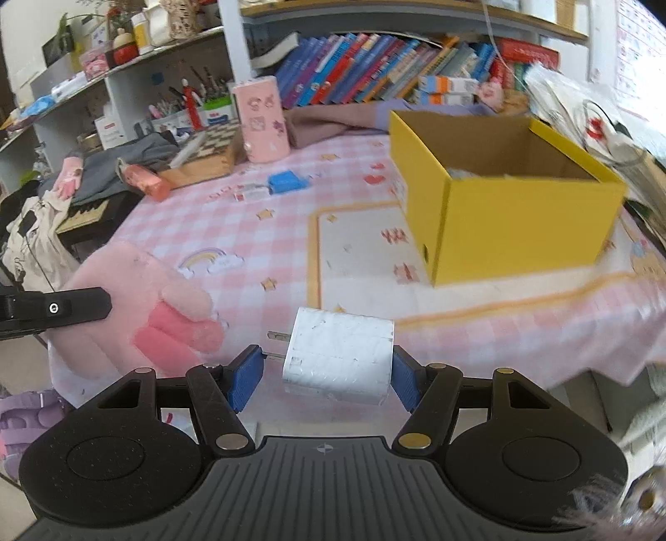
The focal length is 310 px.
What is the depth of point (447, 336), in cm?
25.2
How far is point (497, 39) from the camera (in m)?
0.57
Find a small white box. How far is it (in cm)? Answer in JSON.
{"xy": [249, 193], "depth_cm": 46.4}
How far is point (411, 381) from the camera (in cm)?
10.1
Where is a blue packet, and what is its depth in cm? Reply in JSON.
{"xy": [287, 182], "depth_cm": 45.1}
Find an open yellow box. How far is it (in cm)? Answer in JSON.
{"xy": [511, 208], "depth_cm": 22.6}
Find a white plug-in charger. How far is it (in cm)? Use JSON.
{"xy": [339, 360], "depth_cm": 12.6}
